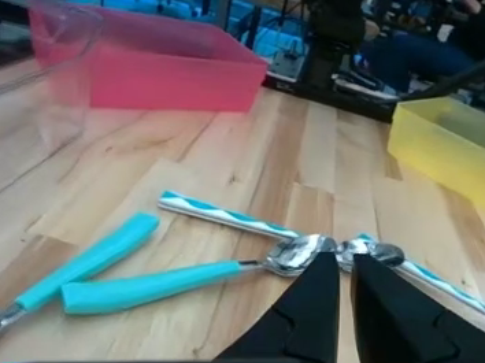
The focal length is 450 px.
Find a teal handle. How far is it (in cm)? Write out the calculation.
Pixel: (129, 237)
Edges: (24, 309), (157, 217)
Size in the image = √((157 - 24)² + (309 - 217)²) = 162 px
Real size ≈ 10.4 cm
Depth = focal length × real size / size in the image = 450 × 10.4 / 162 = 28.9 cm
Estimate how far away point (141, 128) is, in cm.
46.5
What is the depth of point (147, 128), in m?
0.468
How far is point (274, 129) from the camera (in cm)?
56.5
